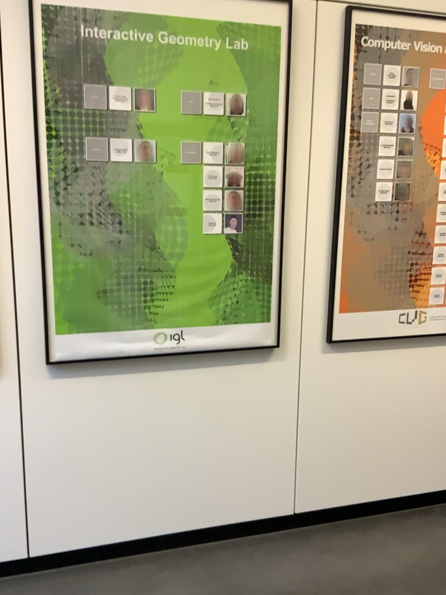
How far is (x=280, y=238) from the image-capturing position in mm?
2404

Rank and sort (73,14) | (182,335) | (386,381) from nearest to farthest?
(73,14) < (182,335) < (386,381)

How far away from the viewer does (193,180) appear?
2.25 meters

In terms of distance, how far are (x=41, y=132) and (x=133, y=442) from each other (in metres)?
1.19

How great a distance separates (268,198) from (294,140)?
0.25m

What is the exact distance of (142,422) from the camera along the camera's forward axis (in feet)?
7.79

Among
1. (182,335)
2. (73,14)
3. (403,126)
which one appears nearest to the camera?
(73,14)

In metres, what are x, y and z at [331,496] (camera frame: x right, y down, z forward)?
(0.49, 0.89, 2.74)

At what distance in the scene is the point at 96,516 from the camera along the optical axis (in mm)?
2382

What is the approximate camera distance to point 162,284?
89.7 inches

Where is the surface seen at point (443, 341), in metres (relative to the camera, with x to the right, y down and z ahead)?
(0.99, 0.20, 2.76)

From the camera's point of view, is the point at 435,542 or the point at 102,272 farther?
the point at 435,542

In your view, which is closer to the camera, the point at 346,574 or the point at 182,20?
the point at 182,20

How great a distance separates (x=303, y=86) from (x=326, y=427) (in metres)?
1.40

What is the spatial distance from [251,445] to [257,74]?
1453 mm

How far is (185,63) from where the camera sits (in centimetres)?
217

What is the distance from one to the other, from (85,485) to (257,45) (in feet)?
5.78

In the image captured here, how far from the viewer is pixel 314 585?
7.47ft

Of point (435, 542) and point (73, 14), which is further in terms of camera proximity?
point (435, 542)

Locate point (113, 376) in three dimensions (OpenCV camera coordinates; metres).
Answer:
(-0.41, 0.30, 2.30)

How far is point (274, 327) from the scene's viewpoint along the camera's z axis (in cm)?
247

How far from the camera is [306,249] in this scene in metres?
2.47

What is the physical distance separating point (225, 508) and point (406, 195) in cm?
150
